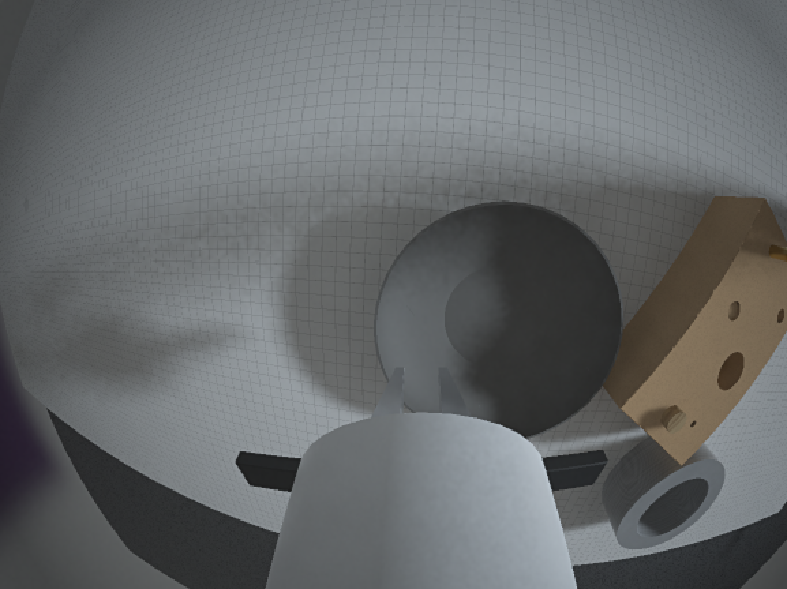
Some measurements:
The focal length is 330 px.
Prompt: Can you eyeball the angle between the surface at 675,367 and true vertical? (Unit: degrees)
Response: ~90 degrees

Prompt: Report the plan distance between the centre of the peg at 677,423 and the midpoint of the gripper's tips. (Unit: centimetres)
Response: ~16 cm

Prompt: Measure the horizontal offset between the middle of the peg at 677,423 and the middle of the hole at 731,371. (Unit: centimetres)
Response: ~6 cm

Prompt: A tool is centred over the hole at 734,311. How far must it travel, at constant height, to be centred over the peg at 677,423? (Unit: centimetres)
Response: ~8 cm

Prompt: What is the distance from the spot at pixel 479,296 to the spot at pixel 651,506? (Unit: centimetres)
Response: ~28 cm

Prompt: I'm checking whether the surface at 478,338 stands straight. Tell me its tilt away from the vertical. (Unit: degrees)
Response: ~90 degrees

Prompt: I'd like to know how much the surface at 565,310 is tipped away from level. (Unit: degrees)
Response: ~24 degrees

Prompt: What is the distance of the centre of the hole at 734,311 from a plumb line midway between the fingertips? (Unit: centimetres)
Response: ~19 cm

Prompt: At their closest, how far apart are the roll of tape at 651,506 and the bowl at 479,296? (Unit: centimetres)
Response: ~10 cm

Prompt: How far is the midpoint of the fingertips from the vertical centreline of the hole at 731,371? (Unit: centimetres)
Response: ~20 cm

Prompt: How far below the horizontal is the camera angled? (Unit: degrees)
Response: ~73 degrees

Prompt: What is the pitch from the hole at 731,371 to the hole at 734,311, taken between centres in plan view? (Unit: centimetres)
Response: ~4 cm

